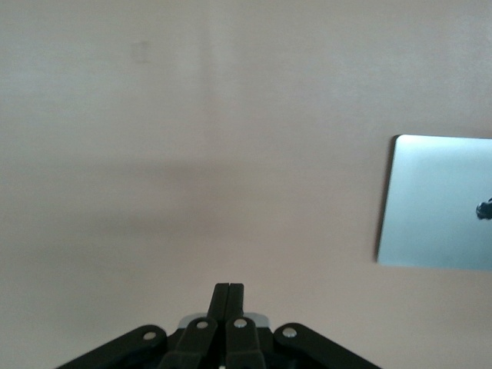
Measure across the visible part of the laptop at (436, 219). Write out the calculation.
Actual size ≈ 21.0 cm
Opposite edges: (434, 267), (440, 137)
Size in the image = √((440 − 434)² + (267 − 137)²) = 130 px
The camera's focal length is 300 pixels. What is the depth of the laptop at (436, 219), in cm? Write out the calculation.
Distance = focal length × actual size / size in the image = 300 × 21.0 / 130 = 48.5 cm
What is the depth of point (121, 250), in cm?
50.0
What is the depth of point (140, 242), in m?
0.496
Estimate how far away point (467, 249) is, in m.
0.475
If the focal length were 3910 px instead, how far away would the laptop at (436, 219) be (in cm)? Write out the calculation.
Distance = focal length × actual size / size in the image = 3910 × 21.0 / 130 = 631.6 cm
